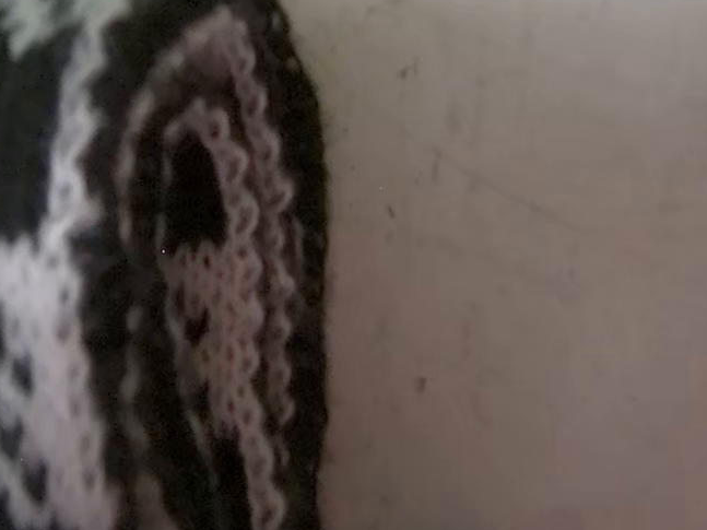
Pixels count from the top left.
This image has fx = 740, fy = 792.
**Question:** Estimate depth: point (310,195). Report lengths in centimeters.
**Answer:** Around 10 centimeters.

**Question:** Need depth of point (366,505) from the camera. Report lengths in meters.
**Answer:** It's 0.11 meters away.

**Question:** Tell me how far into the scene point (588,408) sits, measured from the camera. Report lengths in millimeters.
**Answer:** The camera is 104 millimeters from point (588,408).

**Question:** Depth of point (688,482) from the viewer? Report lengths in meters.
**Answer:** Somewhere near 0.10 meters.

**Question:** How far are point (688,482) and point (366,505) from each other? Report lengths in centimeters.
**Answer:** approx 4 centimeters

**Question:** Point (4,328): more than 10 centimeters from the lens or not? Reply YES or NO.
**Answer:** NO

